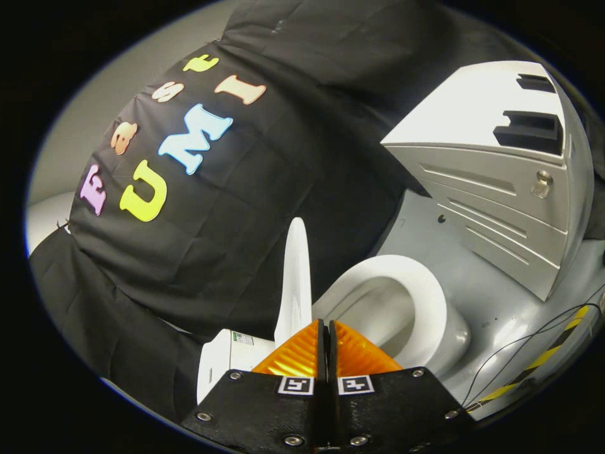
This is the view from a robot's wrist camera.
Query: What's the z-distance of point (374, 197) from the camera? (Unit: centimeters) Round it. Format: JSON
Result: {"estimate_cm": 107}
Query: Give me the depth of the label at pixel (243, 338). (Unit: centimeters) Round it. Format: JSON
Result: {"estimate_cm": 46}
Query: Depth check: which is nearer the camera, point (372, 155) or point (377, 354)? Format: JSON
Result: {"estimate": "point (377, 354)"}
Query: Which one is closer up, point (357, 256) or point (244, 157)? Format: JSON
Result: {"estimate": "point (244, 157)"}
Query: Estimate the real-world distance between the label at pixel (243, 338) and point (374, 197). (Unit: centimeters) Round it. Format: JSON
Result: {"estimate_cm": 98}
